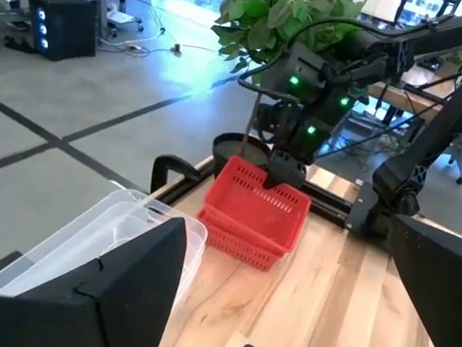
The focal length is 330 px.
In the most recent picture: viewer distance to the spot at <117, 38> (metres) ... 4.03
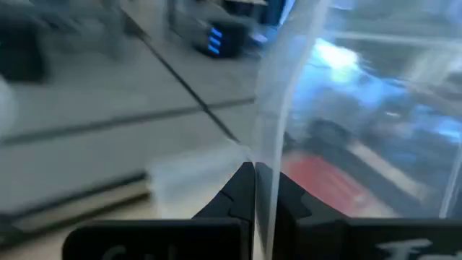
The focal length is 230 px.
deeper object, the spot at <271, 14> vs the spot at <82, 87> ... spot at <271, 14>
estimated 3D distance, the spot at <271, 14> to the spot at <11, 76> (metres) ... 4.03
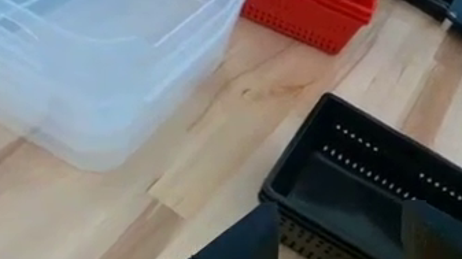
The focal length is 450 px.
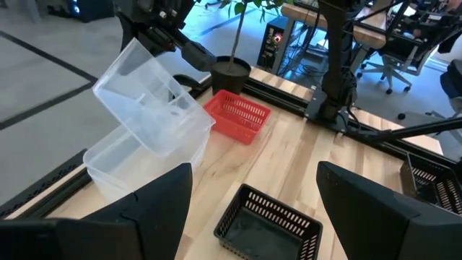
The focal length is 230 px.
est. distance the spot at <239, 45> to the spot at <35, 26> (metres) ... 2.41
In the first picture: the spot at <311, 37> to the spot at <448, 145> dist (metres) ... 0.32
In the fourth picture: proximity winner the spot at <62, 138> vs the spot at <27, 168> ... spot at <27, 168>
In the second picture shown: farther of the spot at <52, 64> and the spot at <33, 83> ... spot at <52, 64>
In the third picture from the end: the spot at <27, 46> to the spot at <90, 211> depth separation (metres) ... 1.39
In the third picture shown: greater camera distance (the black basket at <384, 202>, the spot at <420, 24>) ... spot at <420, 24>
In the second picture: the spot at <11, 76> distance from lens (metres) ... 1.86
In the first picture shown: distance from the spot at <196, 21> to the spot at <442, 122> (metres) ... 5.25
